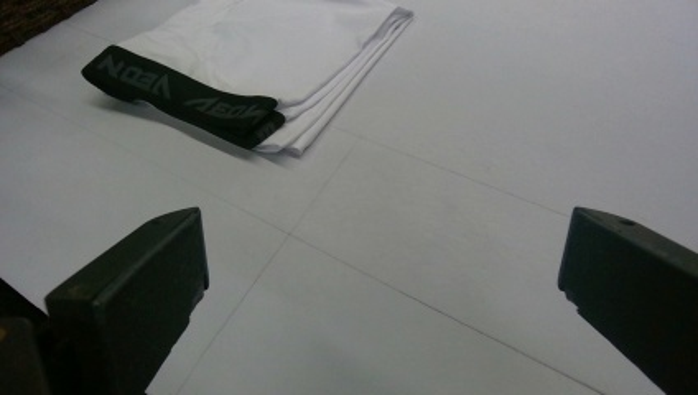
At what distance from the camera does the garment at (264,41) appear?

32.9 centimeters.

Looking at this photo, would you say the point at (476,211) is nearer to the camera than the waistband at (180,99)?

Yep.

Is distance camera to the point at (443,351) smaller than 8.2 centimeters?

Nope.

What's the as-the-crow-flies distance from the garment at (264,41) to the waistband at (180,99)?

10.5 centimeters.

